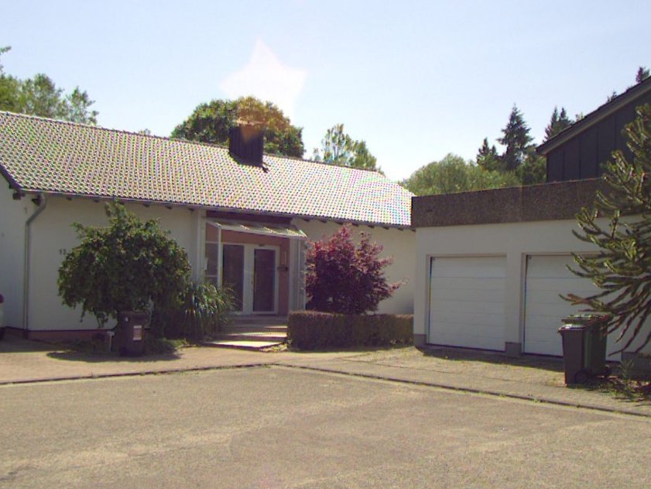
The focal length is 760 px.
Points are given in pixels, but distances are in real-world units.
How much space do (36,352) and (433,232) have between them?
31.1ft

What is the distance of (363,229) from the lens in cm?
2634

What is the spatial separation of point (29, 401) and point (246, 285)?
13.4 m

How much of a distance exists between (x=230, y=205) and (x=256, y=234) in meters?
1.84

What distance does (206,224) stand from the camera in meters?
22.0

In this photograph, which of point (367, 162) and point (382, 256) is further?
point (367, 162)

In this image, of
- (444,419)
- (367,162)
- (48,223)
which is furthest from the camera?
(367,162)

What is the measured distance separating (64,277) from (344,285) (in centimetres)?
804

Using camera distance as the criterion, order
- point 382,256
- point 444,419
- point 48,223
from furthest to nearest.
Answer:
point 382,256 → point 48,223 → point 444,419

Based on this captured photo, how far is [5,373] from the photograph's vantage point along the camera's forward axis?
1265 centimetres

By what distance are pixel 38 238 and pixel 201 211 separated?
4.72 m

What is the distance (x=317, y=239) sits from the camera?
81.9ft

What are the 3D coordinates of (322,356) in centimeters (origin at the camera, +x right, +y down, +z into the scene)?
(-9, 246, 1737)

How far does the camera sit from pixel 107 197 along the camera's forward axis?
1649 centimetres

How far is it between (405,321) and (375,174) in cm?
4030

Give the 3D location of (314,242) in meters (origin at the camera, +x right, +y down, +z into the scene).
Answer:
(-0.33, -0.03, 21.17)

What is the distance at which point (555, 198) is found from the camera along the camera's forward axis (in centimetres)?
1602

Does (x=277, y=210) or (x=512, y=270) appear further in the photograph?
(x=277, y=210)

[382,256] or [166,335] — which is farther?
[382,256]

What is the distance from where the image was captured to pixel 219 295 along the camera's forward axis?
2022cm

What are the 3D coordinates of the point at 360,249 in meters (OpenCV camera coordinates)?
(0.98, 0.16, 22.05)

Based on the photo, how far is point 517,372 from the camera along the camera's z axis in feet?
45.7

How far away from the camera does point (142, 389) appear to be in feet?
37.4
